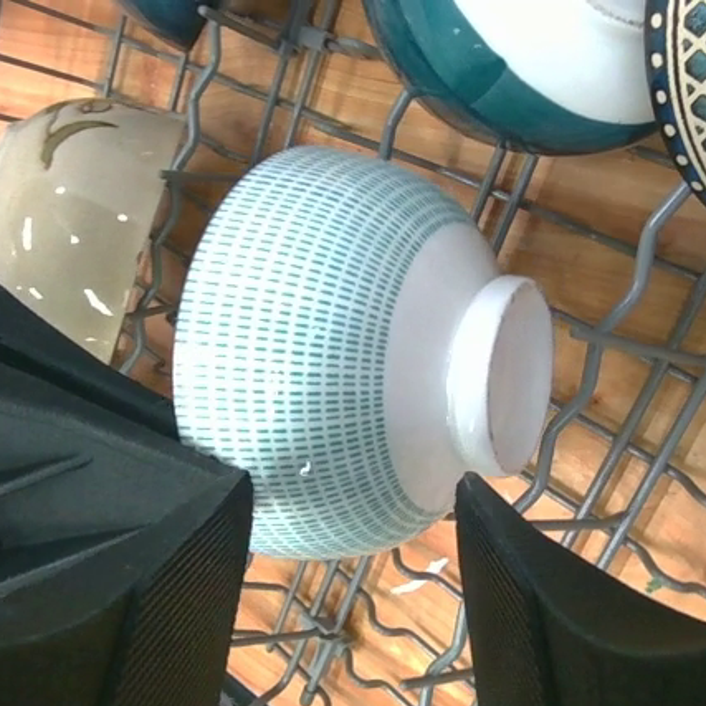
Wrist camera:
The forward offset of the beige bowl @ (73, 189) from the gripper's fingertips along the gripper's pointing direction is 146mm.
To grasp the beige bowl @ (73, 189), the jaws have to slide left.
From the end effector fingertips to the rack @ (316, 632) it is 196mm.
